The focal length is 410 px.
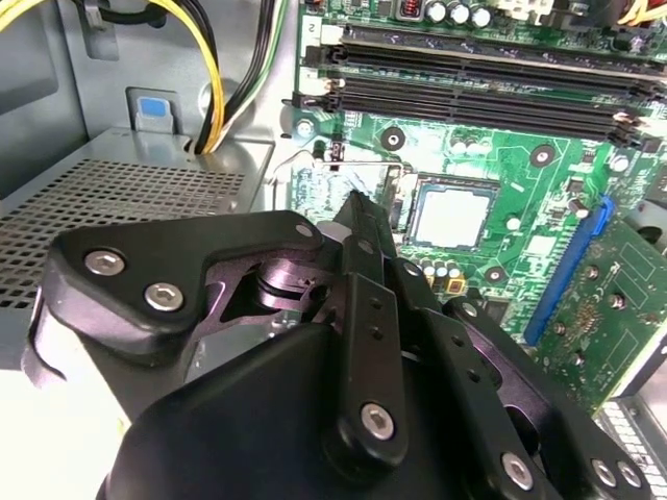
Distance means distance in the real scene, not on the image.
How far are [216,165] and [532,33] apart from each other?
0.148 metres

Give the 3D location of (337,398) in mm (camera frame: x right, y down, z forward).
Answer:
(1, 25, 67)

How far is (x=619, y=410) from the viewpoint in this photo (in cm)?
28.5

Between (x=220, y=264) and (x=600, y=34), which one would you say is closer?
(x=220, y=264)

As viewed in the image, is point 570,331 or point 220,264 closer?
point 220,264

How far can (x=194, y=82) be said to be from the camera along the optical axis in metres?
0.201

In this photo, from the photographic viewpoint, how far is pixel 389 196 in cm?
21.9

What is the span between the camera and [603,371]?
0.651 feet

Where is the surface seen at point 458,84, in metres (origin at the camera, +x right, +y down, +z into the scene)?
(0.057, -0.073, 0.185)

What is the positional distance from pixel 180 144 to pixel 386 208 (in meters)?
0.110

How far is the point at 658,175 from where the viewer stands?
0.207 metres

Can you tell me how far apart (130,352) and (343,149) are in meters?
0.156

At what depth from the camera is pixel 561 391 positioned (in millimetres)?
103

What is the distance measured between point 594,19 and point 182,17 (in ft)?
0.476

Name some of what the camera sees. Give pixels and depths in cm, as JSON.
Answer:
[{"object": "green motherboard", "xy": [521, 135], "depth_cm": 19.9}, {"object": "cpu", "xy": [450, 216], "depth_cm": 22.0}]

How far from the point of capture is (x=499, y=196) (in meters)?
0.218

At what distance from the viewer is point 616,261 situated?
7.77 inches
